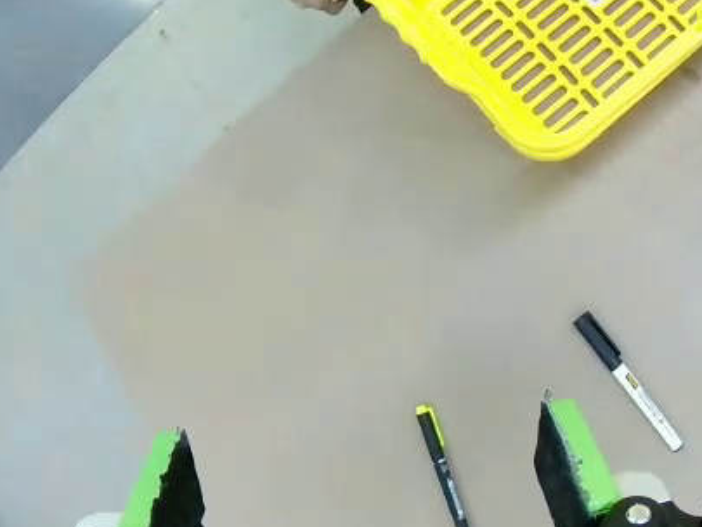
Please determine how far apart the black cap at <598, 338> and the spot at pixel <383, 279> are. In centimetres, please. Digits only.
18.5
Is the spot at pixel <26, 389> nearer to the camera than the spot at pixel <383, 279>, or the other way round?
spot at pixel <383, 279>
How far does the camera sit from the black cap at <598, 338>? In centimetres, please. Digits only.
45.9
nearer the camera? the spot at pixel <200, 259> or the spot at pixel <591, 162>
spot at pixel <591, 162>
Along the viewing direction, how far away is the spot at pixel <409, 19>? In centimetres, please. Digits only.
34.0
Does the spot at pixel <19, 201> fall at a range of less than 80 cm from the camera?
no
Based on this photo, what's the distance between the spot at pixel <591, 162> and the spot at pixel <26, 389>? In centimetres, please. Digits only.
184.5
